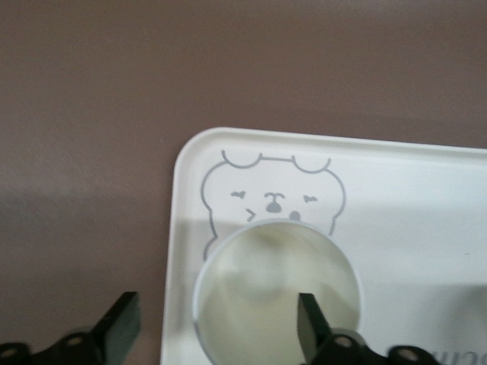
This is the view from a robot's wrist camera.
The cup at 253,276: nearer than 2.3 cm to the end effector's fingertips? No.
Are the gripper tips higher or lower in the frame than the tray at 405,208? Lower.
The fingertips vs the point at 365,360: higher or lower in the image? Higher.
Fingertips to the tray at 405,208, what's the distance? Approximately 15.5 cm.
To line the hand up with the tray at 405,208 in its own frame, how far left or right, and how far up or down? Right by 13.2 cm, then up by 4.8 cm.
